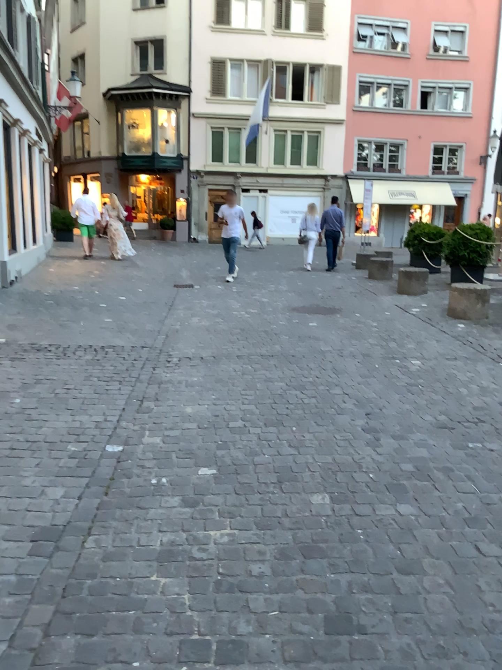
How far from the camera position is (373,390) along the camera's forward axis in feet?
13.6

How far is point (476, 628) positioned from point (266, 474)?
4.01 ft

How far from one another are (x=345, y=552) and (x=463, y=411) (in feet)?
6.44

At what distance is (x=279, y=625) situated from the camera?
5.74 ft

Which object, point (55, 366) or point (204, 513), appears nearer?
point (204, 513)

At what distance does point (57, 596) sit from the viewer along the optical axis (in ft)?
6.21

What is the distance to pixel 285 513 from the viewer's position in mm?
2404

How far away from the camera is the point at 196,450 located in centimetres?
306

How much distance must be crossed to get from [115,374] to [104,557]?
239 centimetres

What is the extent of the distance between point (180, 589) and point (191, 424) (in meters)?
1.54

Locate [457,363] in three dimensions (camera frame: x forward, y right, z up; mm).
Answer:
(4973, 1852, -322)

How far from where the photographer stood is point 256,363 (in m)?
4.75

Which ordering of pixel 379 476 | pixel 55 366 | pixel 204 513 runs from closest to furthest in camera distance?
pixel 204 513 < pixel 379 476 < pixel 55 366

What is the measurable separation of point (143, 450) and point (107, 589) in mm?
1154

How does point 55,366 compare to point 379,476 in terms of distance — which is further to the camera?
point 55,366

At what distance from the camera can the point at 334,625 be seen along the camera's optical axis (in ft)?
5.75

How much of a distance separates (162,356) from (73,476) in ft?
7.35

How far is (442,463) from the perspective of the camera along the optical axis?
9.59 ft

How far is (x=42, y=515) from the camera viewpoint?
93.6 inches

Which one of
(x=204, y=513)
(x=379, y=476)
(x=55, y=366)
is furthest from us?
(x=55, y=366)

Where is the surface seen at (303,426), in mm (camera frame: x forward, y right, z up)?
(3395, 325, -602)

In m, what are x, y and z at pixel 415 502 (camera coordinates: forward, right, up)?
(2.51, 0.75, -0.79)
